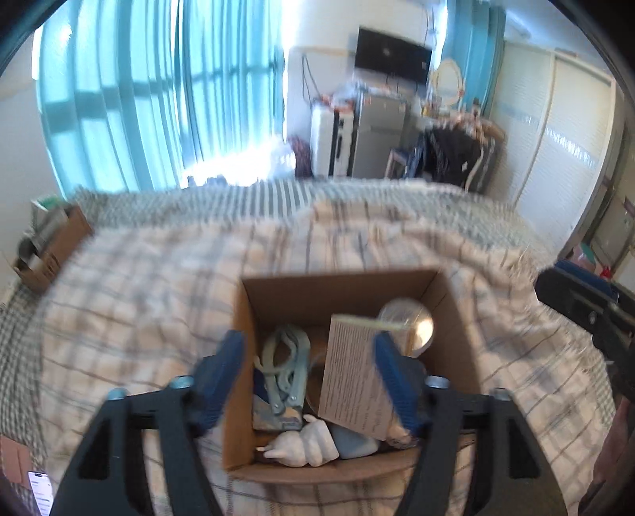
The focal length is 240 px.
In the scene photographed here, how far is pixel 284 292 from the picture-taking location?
10.11 inches

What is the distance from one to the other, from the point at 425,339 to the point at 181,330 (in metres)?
0.265

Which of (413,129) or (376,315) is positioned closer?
(376,315)

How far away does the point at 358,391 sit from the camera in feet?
0.621

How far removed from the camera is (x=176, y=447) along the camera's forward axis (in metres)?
0.044

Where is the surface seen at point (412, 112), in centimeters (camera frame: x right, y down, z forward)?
(95.9, -146.6, 174.5)

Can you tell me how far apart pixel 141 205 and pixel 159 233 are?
0.492ft

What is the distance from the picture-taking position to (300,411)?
22.5 centimetres

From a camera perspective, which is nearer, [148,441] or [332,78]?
[148,441]

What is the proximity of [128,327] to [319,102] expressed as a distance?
2062 millimetres

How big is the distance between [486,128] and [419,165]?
4.949 feet

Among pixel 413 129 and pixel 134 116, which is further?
pixel 413 129

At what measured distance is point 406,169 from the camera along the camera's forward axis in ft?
4.130

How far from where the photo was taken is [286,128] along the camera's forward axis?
6.385 ft

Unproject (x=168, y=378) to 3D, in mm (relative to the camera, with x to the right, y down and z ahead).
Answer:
(-154, 117, 219)

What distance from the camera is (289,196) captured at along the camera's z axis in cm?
50.0

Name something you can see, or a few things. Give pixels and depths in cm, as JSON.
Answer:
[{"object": "cardboard box", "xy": [341, 290], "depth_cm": 26.2}, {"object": "bed", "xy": [139, 278], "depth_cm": 32.2}]

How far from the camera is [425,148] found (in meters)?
1.162
